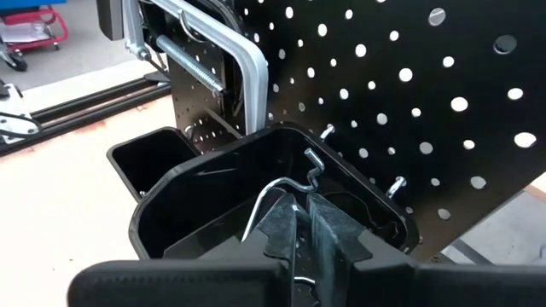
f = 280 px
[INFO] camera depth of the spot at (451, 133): 4.7 in
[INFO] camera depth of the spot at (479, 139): 4.5 in
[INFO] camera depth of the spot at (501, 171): 4.4 in
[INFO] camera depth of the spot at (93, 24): 93.6 in
